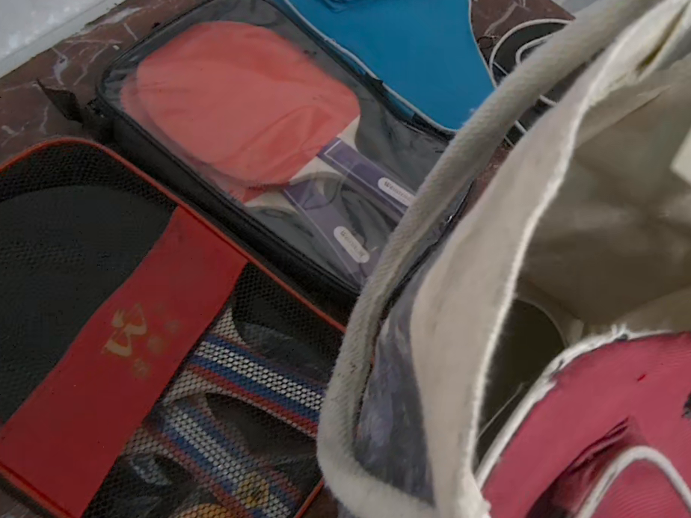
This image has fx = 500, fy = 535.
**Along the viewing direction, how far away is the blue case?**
20.0 inches

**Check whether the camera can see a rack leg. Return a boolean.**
False

